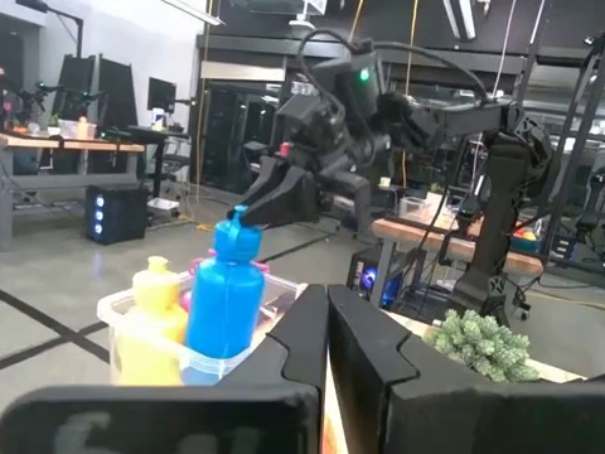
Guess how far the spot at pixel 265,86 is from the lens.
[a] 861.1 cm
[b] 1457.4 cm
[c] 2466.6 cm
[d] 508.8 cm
[d]
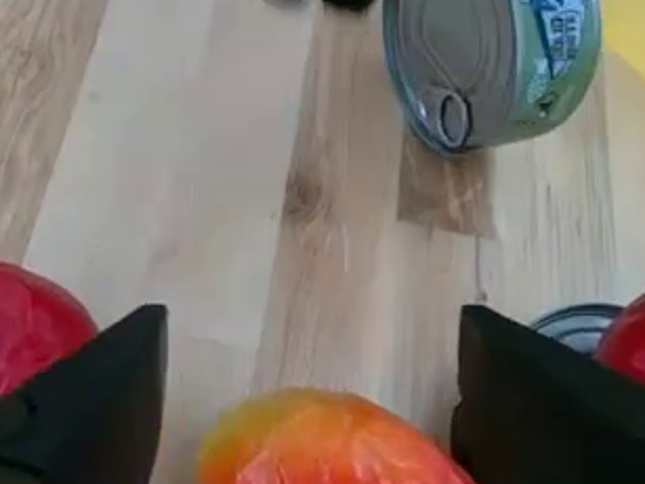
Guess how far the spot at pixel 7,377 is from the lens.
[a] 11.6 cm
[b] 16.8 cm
[b]
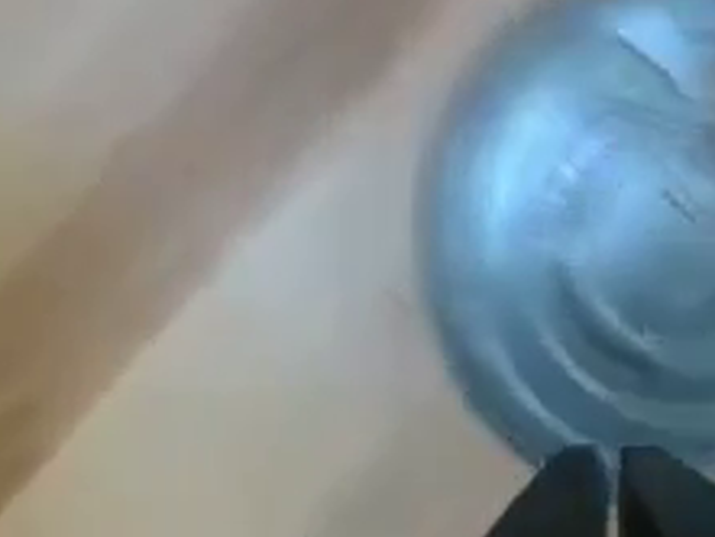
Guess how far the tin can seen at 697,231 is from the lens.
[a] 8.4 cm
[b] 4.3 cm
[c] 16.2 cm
[c]
